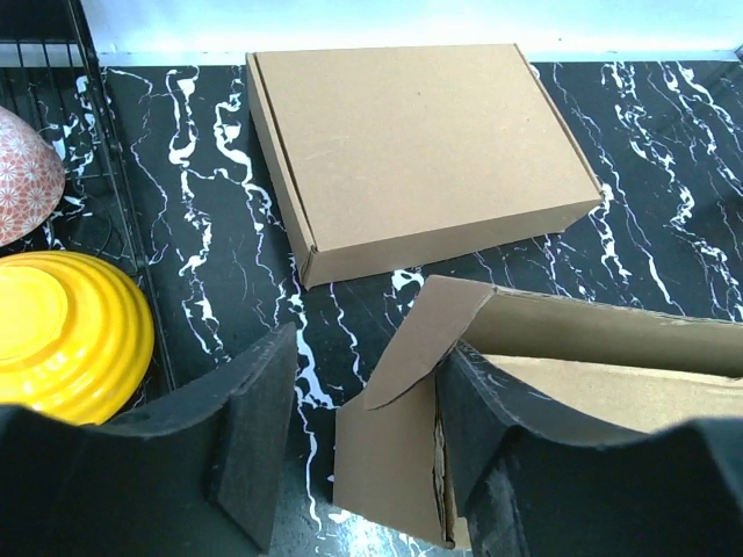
If something struck the yellow bowl at [76, 318] on its left as seen in the photo, would the yellow bowl at [76, 318] move toward the middle or the edge of the frame? Answer: The middle.
Hit the yellow bowl at [76, 318] from its left side, as seen in the image: would it move toward the picture's middle? Answer: Yes.
